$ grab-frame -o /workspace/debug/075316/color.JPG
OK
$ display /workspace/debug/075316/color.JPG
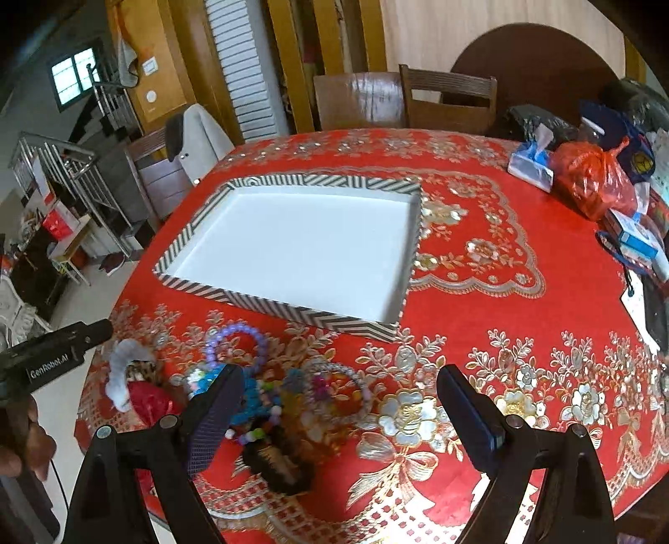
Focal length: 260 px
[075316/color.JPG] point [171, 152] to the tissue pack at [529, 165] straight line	1.11 metres
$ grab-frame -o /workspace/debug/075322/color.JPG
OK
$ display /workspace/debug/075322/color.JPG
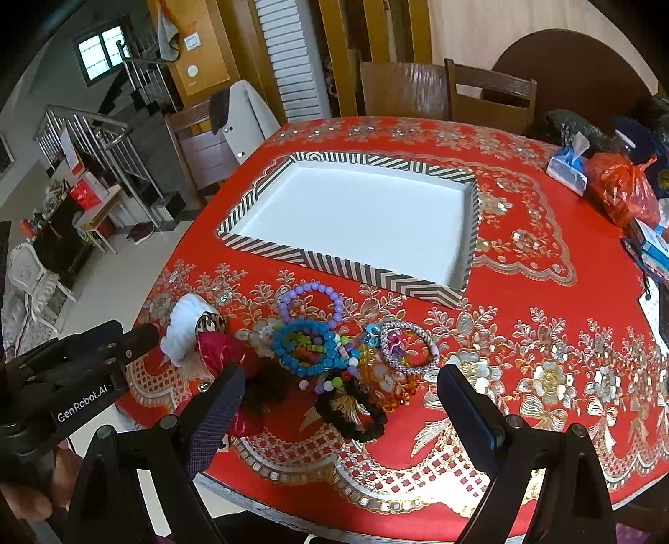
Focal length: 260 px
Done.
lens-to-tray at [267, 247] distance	0.31 metres
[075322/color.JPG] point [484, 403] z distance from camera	0.08 metres
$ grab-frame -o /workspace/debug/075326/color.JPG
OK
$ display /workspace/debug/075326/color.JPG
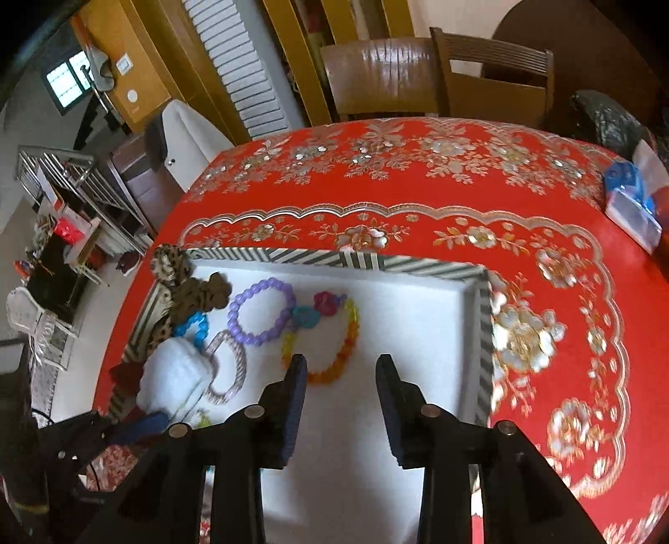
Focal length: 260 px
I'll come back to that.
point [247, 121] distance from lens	0.82 metres
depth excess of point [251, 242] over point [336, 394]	0.11 metres
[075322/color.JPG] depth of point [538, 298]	0.24 metres
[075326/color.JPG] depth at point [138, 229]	1.67 metres
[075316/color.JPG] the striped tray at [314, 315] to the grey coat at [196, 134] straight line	0.92 metres
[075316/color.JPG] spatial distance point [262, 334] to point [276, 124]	1.13 metres
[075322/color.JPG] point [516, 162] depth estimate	0.41 metres
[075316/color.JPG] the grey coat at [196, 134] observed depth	0.70 metres
